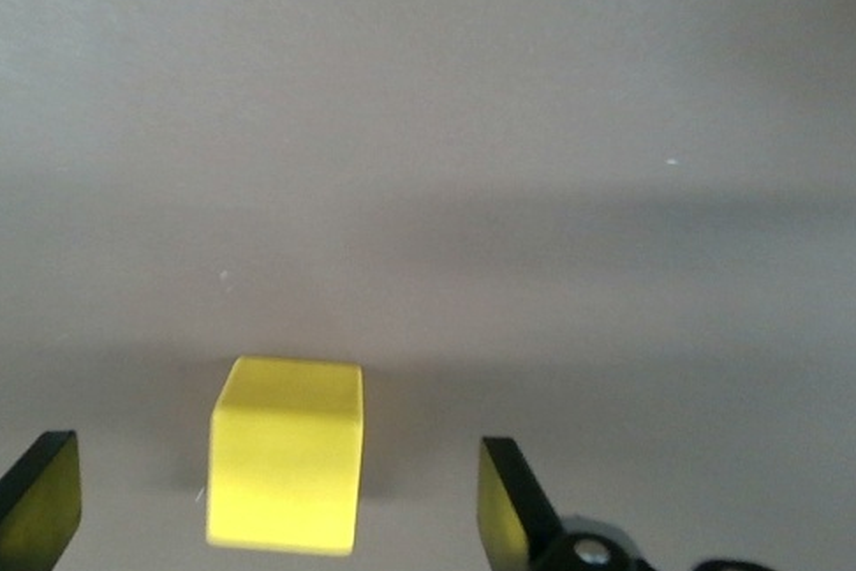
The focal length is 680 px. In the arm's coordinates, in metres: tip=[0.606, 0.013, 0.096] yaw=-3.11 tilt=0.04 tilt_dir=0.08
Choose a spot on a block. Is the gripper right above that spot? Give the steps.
Block: at (287, 453)
Going straight down, the gripper lands at: (309, 329)
Error right in the picture ≈ -0.005 m
Error up in the picture ≈ -0.027 m
Picture right, in the arm's axes = (cos(yaw), sin(yaw)) = (cos(-3.11), sin(-3.11)) = (-1.000, -0.032)
Picture up, in the arm's axes = (-sin(yaw), cos(yaw)) = (0.032, -1.000)
Move = error right × picture right + error up × picture up = -0.005 × (-1.000, -0.032) + (-0.027) × (0.032, -1.000) = (0.004, 0.027) m
New position = tip + move = (0.606, 0.013) + (0.004, 0.027) = (0.610, 0.040) m
Length of the move = √(0.004² + 0.027²) = 0.027 m
Lined up (within 0.02 m)? 0.027 ≥ 0.02, so no
